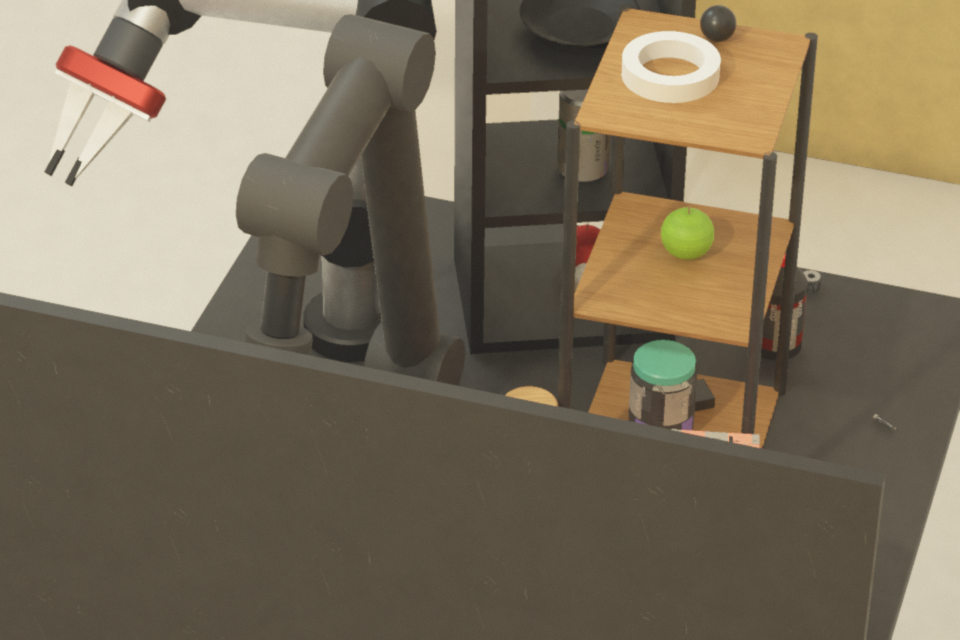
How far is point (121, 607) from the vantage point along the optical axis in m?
3.455

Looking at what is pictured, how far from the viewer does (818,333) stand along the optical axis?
4005mm

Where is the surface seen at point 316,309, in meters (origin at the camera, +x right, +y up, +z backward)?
(-0.212, 0.014, -3.979)

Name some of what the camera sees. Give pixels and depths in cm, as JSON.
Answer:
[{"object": "ball", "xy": [718, 23], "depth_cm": 353.7}, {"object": "plate", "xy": [573, 20], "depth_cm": 381.5}]

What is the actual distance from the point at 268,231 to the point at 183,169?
254.3cm

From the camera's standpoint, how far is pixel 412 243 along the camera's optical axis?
3556mm

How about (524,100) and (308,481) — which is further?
(524,100)

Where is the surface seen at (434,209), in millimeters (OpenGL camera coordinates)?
(-63, 152, -4216)

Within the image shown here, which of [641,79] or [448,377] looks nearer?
[641,79]

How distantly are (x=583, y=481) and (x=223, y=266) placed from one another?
97.49 inches

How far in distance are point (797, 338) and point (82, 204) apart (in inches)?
81.92

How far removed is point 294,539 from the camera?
3306 mm

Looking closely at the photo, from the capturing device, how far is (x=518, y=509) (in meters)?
3.180

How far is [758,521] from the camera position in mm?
3089

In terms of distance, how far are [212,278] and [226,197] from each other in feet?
0.819

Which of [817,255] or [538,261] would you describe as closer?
[538,261]

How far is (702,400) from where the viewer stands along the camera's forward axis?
12.656 feet

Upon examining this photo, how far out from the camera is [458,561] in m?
3.251
